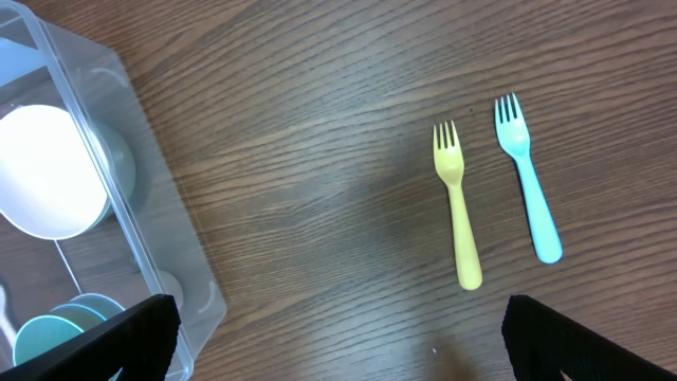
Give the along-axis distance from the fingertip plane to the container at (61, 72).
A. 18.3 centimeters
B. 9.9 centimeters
A
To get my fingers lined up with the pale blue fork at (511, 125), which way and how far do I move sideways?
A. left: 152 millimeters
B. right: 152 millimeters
B
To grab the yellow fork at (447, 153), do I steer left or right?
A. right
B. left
A
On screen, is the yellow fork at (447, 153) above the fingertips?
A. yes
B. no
A
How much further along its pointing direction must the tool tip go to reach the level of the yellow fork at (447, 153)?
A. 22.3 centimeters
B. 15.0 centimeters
A
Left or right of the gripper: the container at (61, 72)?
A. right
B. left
B
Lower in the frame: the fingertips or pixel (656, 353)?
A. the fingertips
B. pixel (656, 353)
B
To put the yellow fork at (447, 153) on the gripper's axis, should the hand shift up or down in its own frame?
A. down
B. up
A
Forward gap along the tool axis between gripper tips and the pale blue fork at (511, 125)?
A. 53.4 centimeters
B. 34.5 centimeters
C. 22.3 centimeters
C
